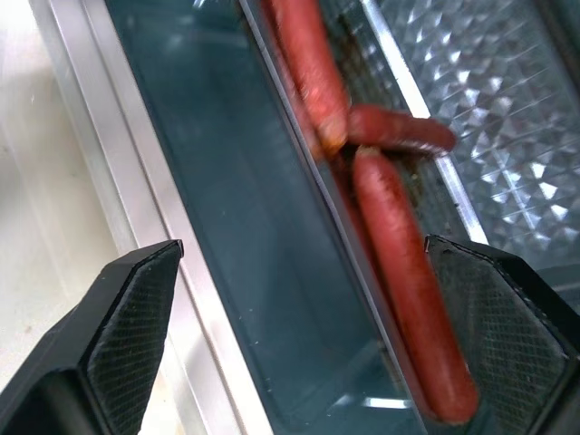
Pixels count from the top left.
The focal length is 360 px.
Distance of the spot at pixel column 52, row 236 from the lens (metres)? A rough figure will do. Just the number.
0.15
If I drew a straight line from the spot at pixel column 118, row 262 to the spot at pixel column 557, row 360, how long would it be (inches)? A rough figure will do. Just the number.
3
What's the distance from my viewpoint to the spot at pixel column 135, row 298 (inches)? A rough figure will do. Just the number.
3
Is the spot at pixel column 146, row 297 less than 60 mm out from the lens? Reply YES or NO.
NO.
